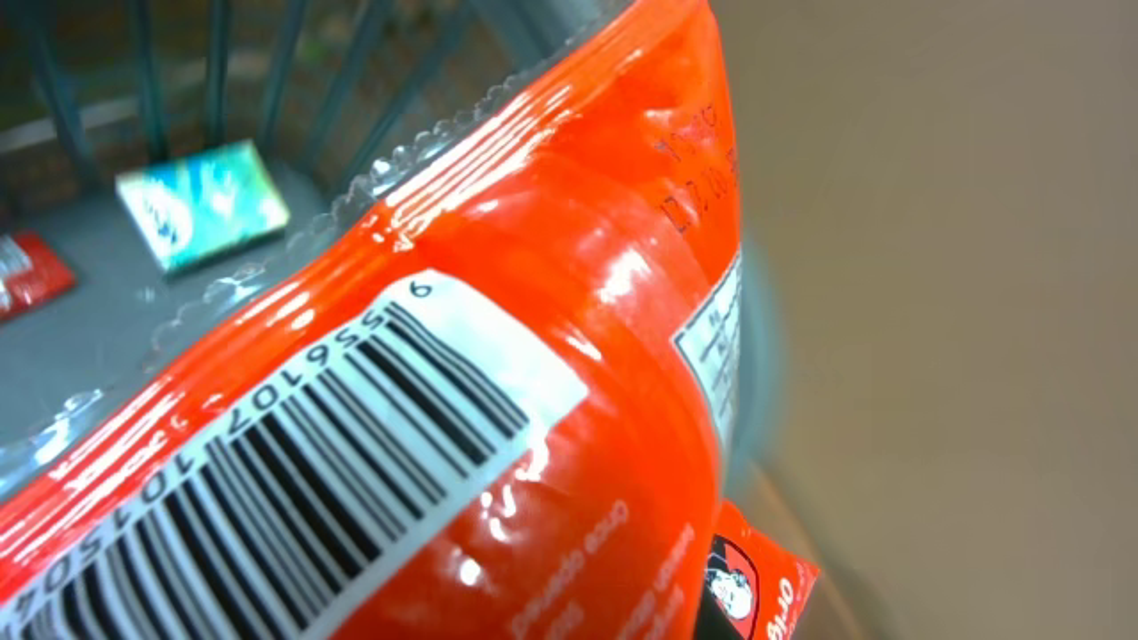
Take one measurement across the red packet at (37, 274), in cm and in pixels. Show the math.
True span ≈ 3.8 cm
Opposite edges: (37, 235), (37, 304)
Apparent span = 304 − 235 = 69 px
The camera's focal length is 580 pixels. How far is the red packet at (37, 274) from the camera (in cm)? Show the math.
Distance = focal length × true span / apparent span = 580 × 3.8 / 69 = 31.9 cm
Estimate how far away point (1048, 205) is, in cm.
35.3
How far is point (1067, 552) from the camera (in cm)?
46.9
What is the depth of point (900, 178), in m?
0.399
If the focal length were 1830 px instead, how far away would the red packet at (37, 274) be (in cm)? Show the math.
Distance = focal length × true span / apparent span = 1830 × 3.8 / 69 = 100.8 cm
